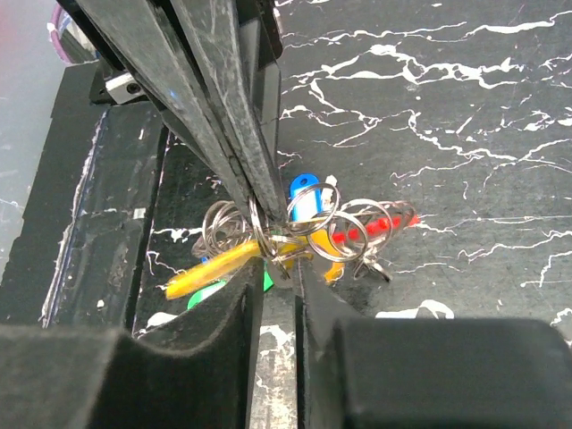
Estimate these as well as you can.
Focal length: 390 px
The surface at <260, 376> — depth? Roughly 24.3 centimeters
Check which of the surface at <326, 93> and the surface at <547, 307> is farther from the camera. The surface at <326, 93>
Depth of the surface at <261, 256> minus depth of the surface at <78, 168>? Roughly -20.8 centimeters
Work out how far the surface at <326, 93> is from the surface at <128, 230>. Roughly 19.5 centimeters
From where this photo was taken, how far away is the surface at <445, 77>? Roughly 29.6 centimeters
